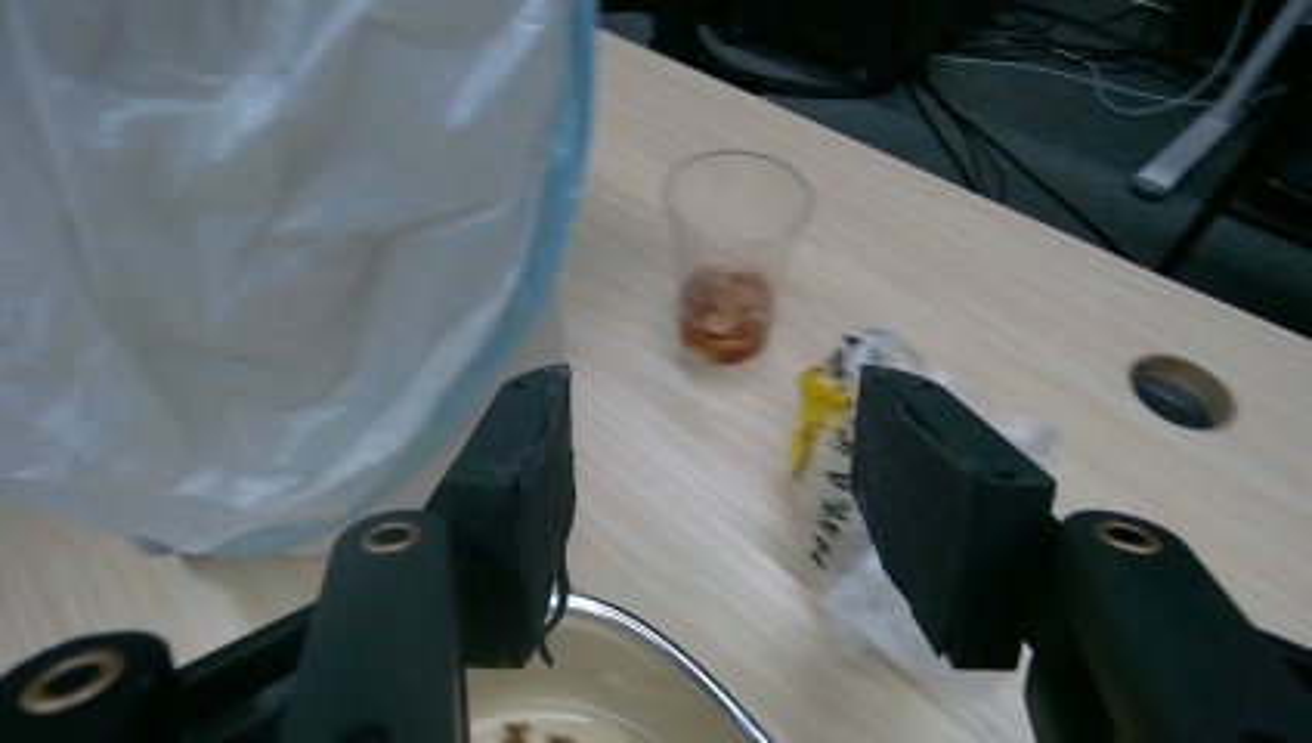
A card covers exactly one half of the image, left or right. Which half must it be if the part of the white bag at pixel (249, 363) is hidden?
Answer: Left.
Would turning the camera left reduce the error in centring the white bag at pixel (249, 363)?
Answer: Yes.
